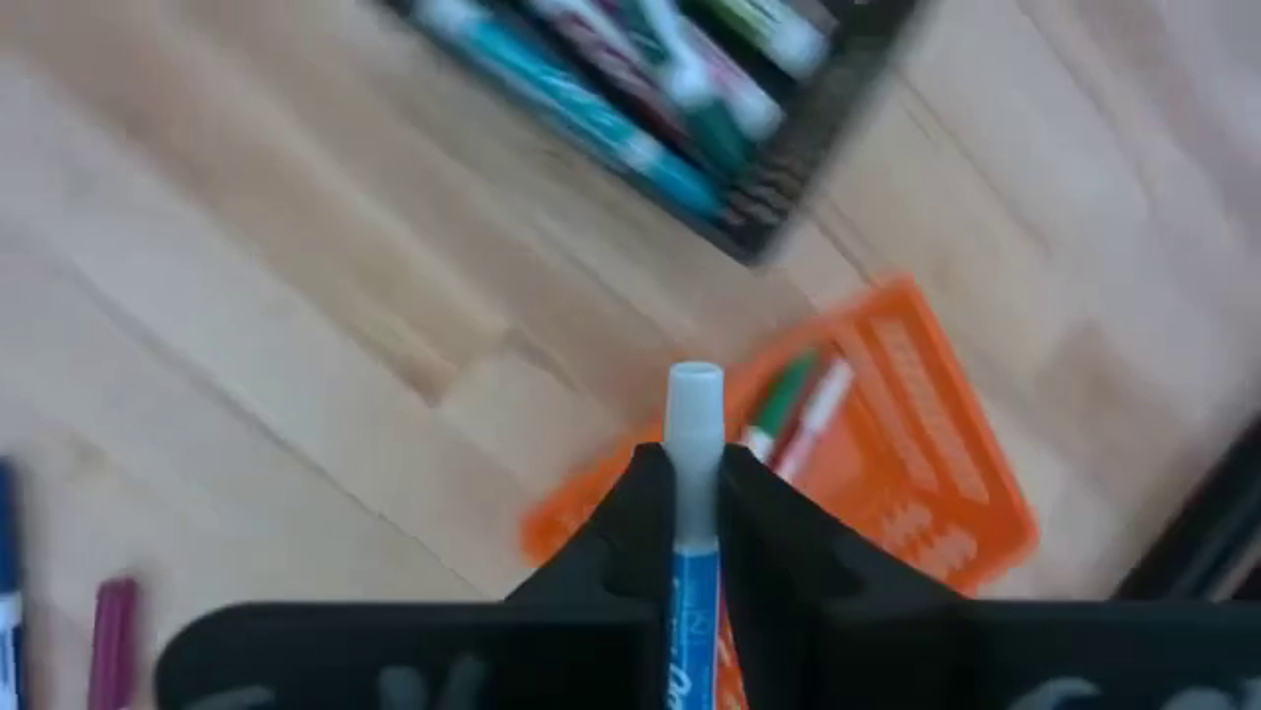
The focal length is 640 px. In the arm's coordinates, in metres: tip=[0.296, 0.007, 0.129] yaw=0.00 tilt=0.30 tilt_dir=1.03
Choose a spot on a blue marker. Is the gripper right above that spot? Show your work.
Blue marker: at (688, 464)
Going straight down, the gripper lands at: (598, 367)
Offset right in the picture ~ -0.003 m
Offset up in the picture ~ 0.003 m
Picture right, in the arm's axes = (cos(yaw), sin(yaw)) = (cos(0.00), sin(0.00)) = (1.000, 0.000)
Picture up, in the arm's axes = (-sin(yaw), cos(yaw)) = (0.000, 1.000)
Move = offset right * picture right + offset up * picture up = -0.003 * (1.000, 0.000) + 0.003 * (0.000, 1.000) = (-0.003, 0.003) m
New position = tip + move = (0.296, 0.007) + (-0.003, 0.003) = (0.293, 0.010) m
Distance to move = sqrt((-0.003)**2 + 0.003**2) = 0.004 m
Lined up (within 0.02 m)? 0.004 < 0.02, so yes
